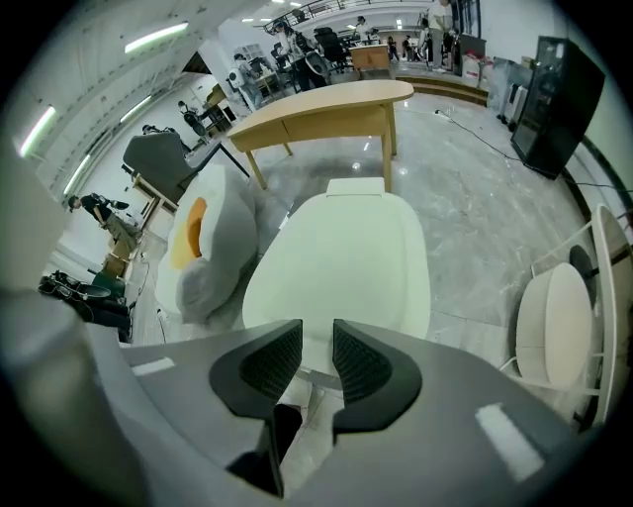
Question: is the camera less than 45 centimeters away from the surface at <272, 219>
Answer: no

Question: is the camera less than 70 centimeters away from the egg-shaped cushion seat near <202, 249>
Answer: yes

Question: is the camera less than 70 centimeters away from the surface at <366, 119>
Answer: yes

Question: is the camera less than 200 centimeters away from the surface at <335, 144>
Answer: yes

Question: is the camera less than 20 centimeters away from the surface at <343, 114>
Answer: no

